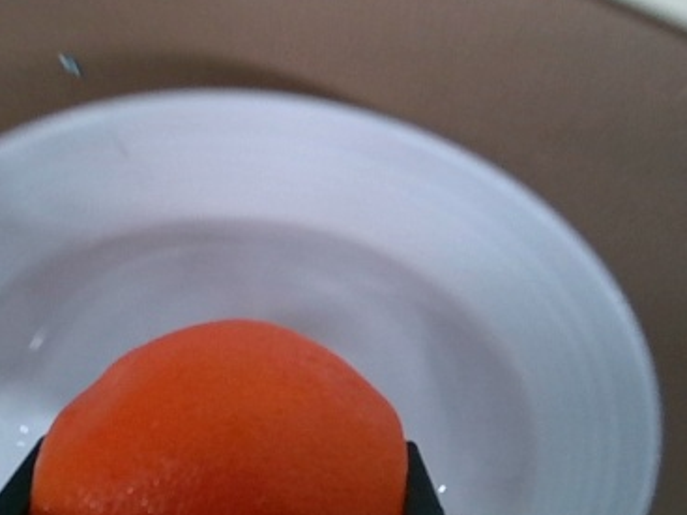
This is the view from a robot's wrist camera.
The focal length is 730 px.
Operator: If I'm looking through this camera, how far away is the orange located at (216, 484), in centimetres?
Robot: 11.5 centimetres.
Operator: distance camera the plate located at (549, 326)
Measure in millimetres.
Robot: 190 millimetres.
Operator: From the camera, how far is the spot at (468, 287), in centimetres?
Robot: 18.8 centimetres.
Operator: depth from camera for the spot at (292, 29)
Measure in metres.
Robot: 0.170 metres.
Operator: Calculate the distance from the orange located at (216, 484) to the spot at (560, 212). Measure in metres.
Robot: 0.122 metres.
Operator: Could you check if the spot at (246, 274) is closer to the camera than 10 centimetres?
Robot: No.
